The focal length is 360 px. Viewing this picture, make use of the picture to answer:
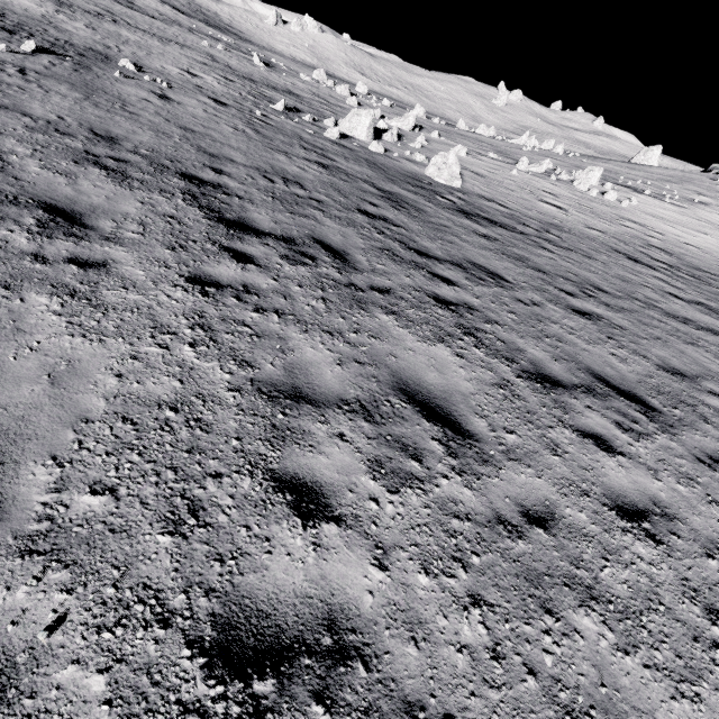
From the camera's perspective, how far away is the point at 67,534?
7.45 ft

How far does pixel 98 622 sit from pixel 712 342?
13.7 meters

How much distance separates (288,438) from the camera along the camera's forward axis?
3328mm

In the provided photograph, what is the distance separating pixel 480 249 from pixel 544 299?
2.43m

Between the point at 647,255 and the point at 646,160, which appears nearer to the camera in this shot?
the point at 647,255

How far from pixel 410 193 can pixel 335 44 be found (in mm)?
84058

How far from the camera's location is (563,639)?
272cm

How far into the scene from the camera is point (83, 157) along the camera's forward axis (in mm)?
6629

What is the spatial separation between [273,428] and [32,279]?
3.15 meters

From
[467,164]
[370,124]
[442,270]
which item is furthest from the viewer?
[467,164]

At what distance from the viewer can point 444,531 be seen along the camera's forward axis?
310cm

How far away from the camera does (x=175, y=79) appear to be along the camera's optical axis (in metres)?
15.5

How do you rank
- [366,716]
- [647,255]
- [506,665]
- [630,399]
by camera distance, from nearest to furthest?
1. [366,716]
2. [506,665]
3. [630,399]
4. [647,255]

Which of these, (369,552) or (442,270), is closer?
(369,552)

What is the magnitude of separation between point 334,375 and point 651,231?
24179 mm

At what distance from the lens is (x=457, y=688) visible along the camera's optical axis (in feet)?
7.50

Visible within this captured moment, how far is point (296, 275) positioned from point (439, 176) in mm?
13055

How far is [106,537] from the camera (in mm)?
2320

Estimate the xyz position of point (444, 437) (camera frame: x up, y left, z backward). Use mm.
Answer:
(-864, -939, -3979)

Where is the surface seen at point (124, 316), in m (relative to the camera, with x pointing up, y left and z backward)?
(0.47, 2.54, -3.88)

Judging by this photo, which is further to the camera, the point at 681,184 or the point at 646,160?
the point at 646,160

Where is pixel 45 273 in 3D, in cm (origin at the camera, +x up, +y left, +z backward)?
(96, 349, -400)

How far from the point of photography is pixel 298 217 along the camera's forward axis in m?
7.68
